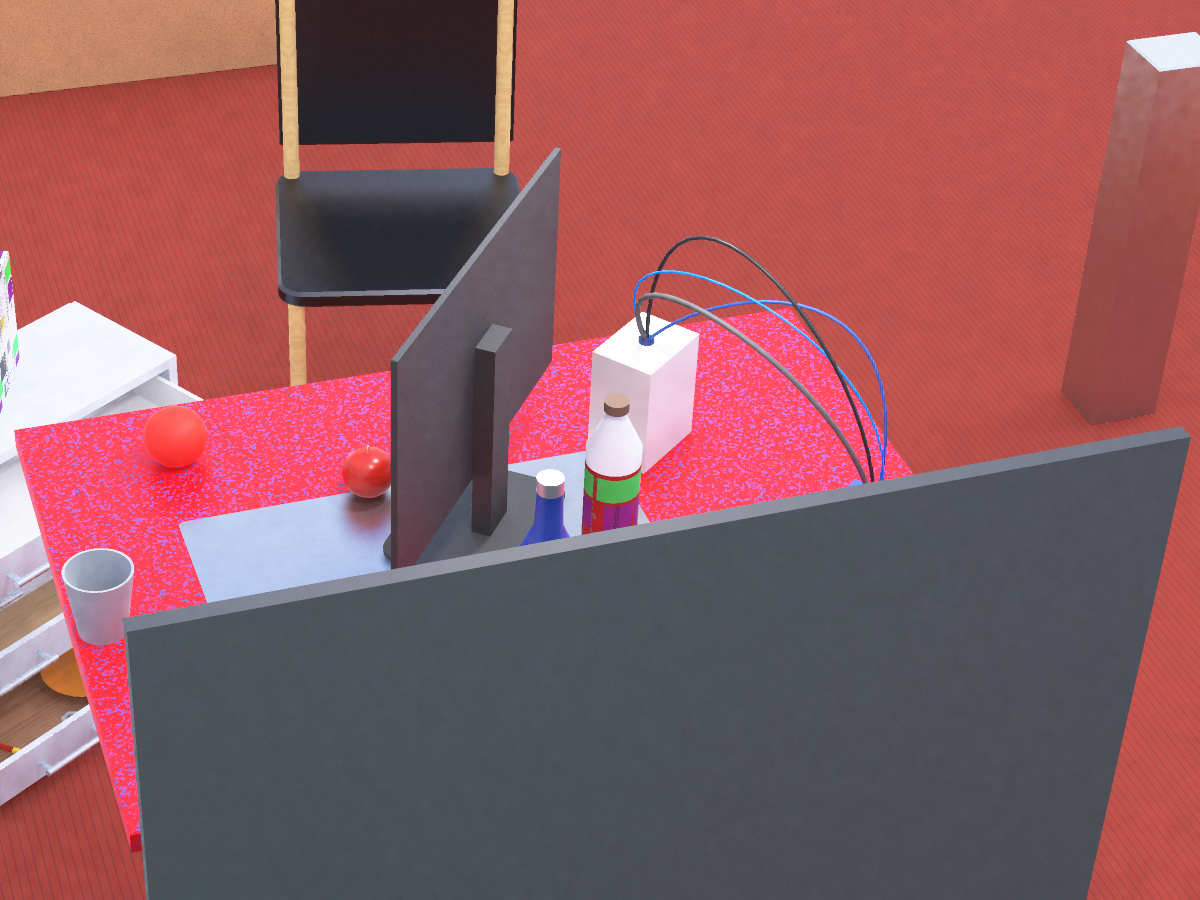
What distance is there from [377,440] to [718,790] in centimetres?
80.3

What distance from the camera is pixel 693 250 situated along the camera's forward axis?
529.9 centimetres

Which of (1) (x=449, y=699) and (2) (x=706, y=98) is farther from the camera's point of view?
(2) (x=706, y=98)

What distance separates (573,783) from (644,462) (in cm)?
70.1

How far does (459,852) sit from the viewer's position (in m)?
2.59

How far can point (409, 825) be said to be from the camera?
2539 mm

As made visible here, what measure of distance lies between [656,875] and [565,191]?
116.02 inches

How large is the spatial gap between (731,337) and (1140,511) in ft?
3.12

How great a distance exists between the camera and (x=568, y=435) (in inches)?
128.92

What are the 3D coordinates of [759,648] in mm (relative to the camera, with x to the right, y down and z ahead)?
(162, 202, 2564)

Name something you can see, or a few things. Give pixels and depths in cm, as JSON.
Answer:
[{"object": "monitor", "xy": [474, 390], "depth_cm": 296.1}, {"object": "bottle", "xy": [612, 470], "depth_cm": 298.5}]

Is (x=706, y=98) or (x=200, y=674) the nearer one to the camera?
(x=200, y=674)

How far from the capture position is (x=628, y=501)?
302.0cm

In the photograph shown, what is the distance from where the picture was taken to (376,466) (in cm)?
311.0

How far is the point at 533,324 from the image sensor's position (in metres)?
3.14

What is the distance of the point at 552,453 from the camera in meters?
3.24

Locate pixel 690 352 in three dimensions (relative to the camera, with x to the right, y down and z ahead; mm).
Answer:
(115, -124, 3198)

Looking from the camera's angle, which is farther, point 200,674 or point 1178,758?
point 1178,758
